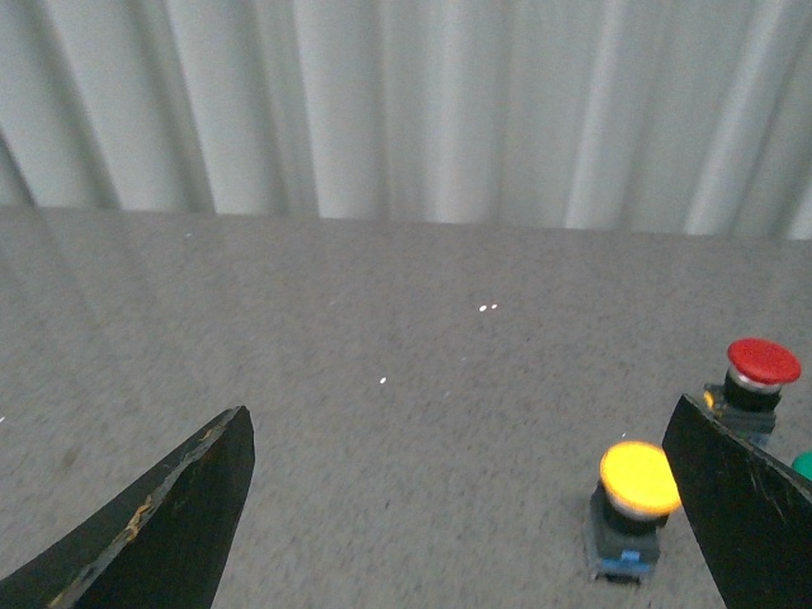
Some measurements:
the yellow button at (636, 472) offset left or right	4.0in to the right.
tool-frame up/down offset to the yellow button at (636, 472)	4.6in down.
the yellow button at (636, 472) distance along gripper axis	3.6in.
